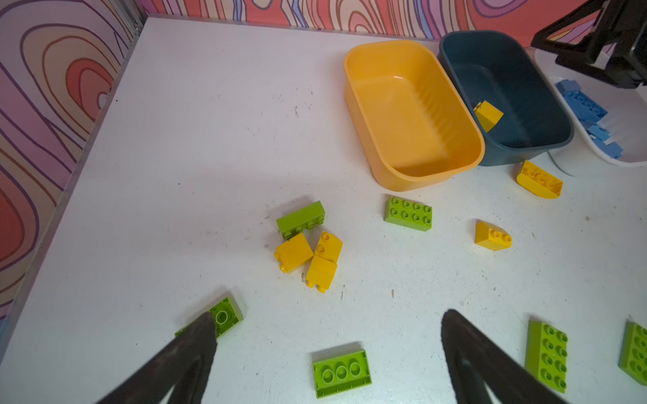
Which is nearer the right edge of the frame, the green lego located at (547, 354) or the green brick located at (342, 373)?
the green lego

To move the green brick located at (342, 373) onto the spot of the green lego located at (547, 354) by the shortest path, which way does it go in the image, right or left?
right

